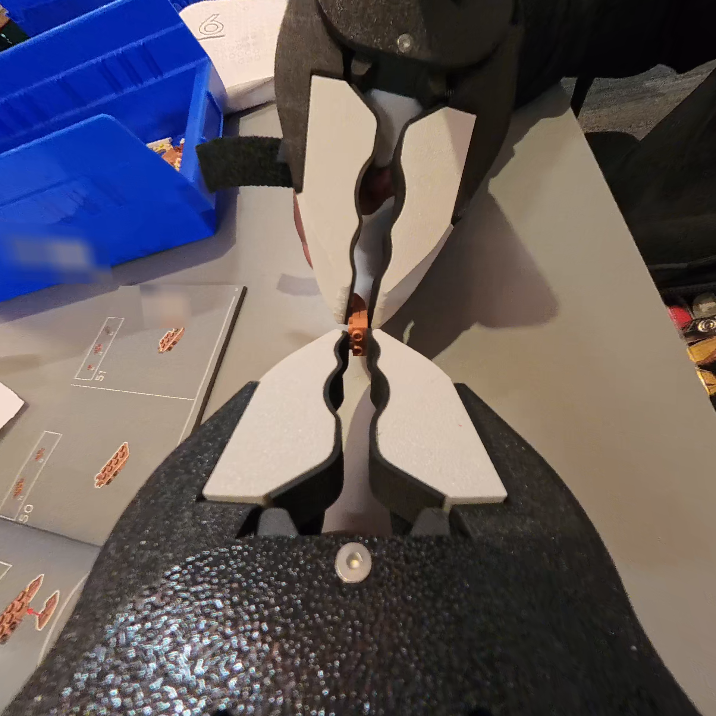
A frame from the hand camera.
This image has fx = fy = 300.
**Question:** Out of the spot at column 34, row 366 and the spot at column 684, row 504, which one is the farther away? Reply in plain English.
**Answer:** Of the spot at column 34, row 366 and the spot at column 684, row 504, the camera is farther from the spot at column 34, row 366.

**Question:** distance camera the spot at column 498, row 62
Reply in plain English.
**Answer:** Looking through the camera, the spot at column 498, row 62 is about 11.5 centimeters away.

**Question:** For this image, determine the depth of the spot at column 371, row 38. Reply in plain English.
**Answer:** The image puts the spot at column 371, row 38 at a depth of 10.7 centimeters.

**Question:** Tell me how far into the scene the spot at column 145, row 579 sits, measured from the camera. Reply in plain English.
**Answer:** The camera is separated from the spot at column 145, row 579 by 5.0 centimeters.

